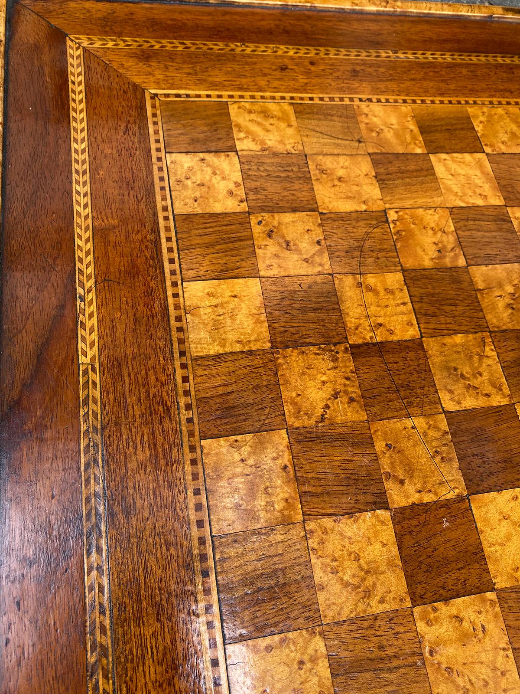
- What's the actual width across the chess board square at (x=265, y=581)? Roughly is fine.
- 42 millimetres
- Quick check: width of the light wood square at (x=356, y=565)? Roughly is fine.
- 41 millimetres
- Could you estimate how far the chess board square at (x=265, y=581) is from the camera? Roughly is fine.
- 331 millimetres
- Let me know the depth of the light wood square at (x=356, y=565). Roughly is fine.
- 339 millimetres
